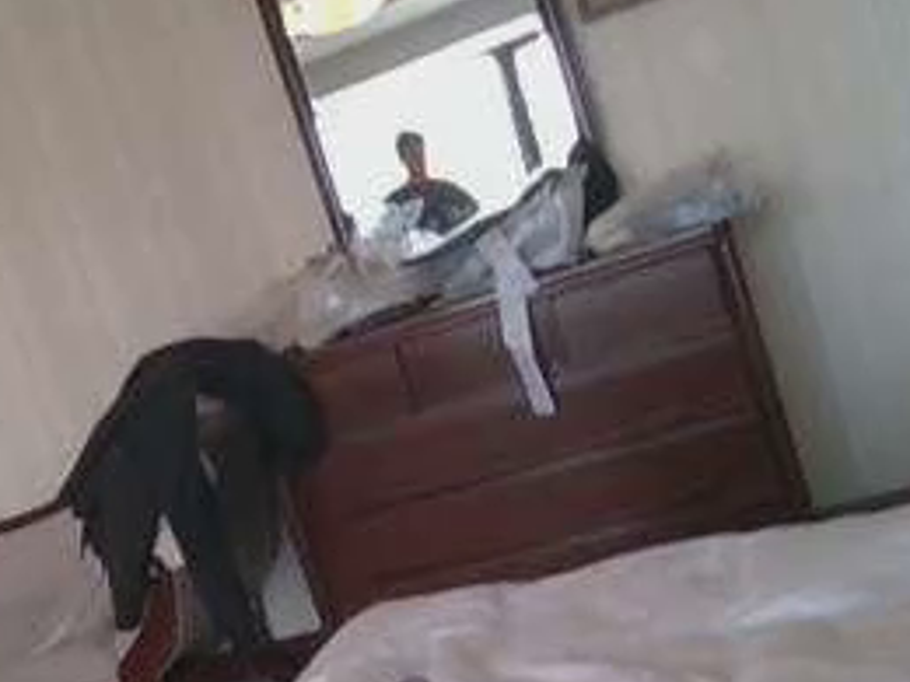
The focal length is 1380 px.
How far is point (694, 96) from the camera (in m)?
3.29
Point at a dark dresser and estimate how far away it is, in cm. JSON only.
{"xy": [442, 484], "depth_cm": 321.1}
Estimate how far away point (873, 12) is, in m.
3.12
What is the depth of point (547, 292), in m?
3.02
